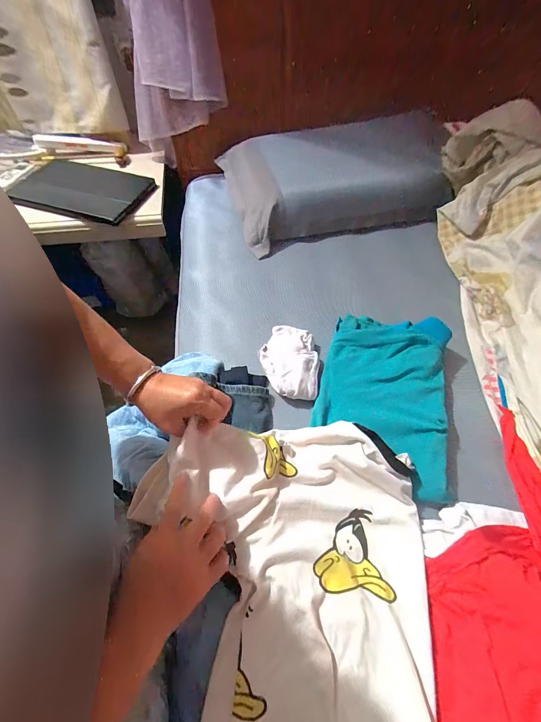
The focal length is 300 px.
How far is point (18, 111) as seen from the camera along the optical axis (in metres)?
0.939

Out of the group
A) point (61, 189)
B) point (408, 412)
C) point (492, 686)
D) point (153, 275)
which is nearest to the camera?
point (492, 686)

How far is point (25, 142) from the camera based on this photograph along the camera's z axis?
1.000 meters

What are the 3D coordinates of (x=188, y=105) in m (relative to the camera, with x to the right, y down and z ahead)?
(-0.227, -0.709, 0.837)

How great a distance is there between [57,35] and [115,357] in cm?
104.2

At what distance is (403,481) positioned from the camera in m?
0.428

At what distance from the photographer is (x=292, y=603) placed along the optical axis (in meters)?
0.339

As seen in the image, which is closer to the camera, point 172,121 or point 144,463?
point 144,463

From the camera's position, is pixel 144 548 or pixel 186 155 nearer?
pixel 144 548

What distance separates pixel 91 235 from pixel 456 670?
109.3 cm

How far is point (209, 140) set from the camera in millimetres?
936

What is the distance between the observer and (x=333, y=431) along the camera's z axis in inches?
17.64

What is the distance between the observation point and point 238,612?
13.66 inches

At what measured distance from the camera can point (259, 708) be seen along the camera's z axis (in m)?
0.314

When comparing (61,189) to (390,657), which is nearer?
(390,657)

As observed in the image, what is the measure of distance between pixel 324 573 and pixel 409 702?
13.0cm

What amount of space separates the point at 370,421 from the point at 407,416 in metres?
0.059

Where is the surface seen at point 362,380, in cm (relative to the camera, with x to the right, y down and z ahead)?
(16.3, 3.5, 53.4)

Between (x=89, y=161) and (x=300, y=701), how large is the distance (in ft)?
4.279

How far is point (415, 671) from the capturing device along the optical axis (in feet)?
1.057

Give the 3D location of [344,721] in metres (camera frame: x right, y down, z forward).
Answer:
(0.074, 0.361, 0.302)

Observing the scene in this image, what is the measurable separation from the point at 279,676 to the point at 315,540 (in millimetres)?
135

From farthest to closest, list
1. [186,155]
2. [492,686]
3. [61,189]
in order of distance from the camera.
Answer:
[186,155]
[61,189]
[492,686]
